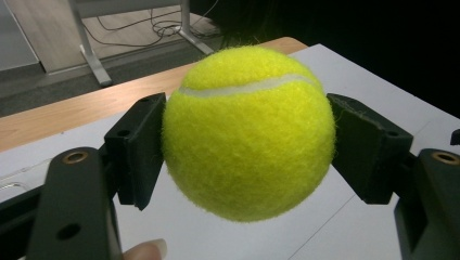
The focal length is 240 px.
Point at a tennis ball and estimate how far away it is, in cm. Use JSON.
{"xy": [247, 137], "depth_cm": 7.5}
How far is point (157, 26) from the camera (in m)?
2.187
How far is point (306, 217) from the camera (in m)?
0.276
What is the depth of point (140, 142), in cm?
7.9
